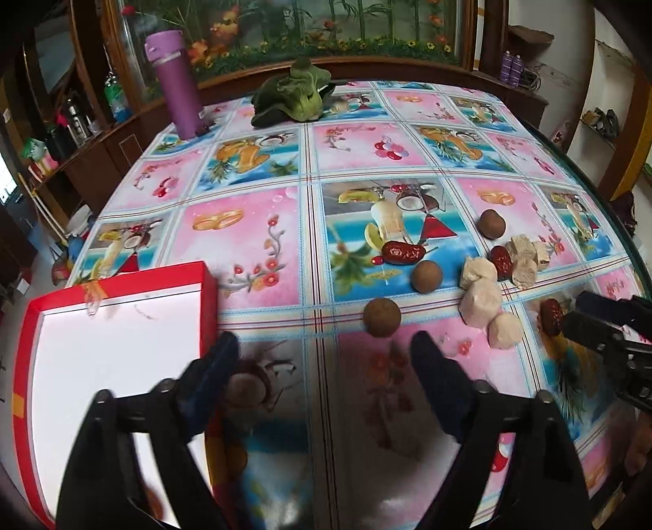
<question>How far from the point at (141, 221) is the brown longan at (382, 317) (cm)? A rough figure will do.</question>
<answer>27 centimeters</answer>
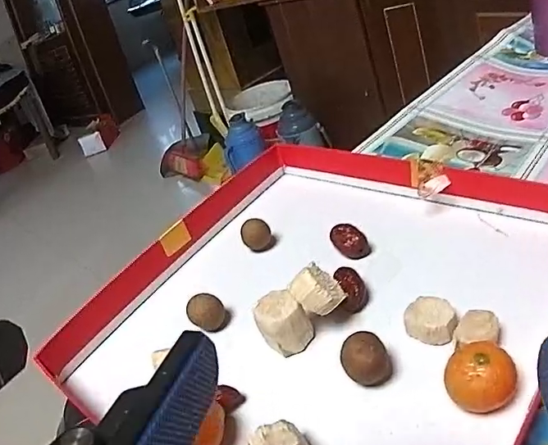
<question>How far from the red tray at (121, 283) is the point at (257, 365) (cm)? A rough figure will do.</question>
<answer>12 centimeters</answer>
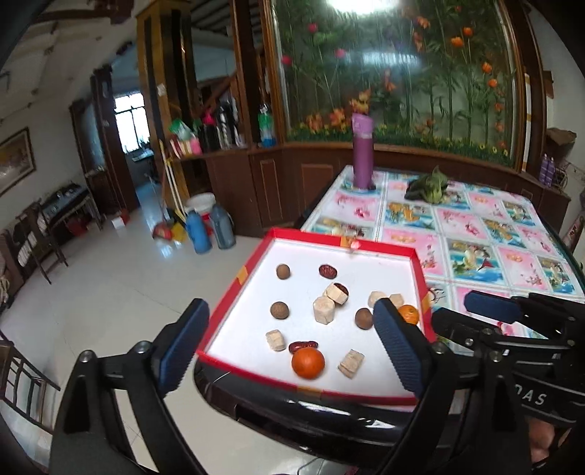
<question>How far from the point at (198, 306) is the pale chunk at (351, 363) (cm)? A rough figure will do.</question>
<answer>16 centimeters</answer>
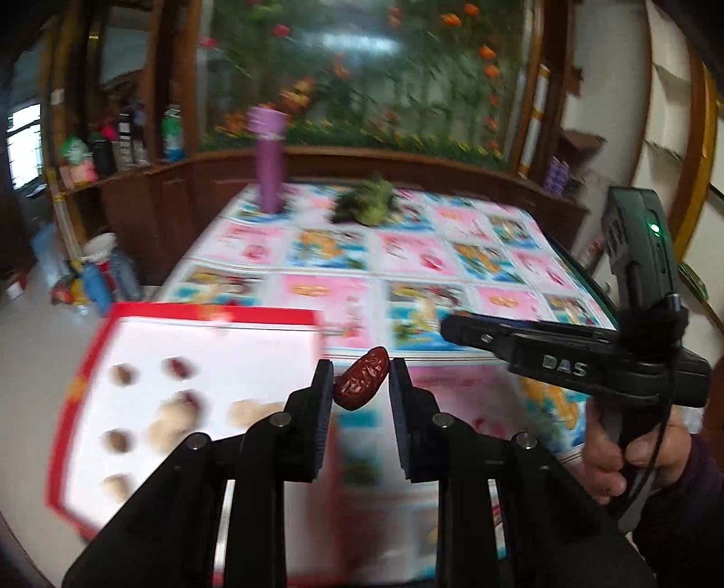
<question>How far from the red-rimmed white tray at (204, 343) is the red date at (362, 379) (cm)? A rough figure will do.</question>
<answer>22 centimeters</answer>
